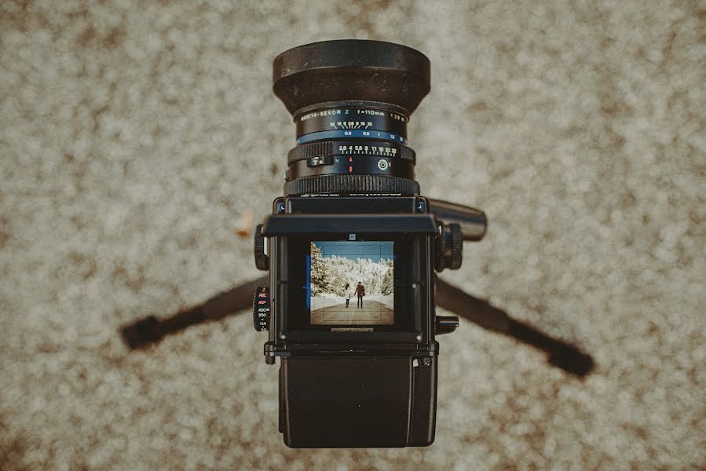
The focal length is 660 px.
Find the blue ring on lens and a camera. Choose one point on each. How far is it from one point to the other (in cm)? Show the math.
Blue ring on lens: at (352, 135), depth ≈ 42.7 cm
Camera: at (356, 260), depth ≈ 40.0 cm
Difference in the image plane ≈ 8.0 cm
Depth difference = 42.7 - 40.0 = 2.7 cm
Distance = √(difference in the image plane² + depth difference²) = √(8.0² + 2.7²) = 8.4 cm
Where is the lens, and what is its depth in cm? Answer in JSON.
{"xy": [352, 115], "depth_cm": 42.8}
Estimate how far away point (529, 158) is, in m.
0.548
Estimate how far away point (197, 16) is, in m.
0.555
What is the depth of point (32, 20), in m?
0.557
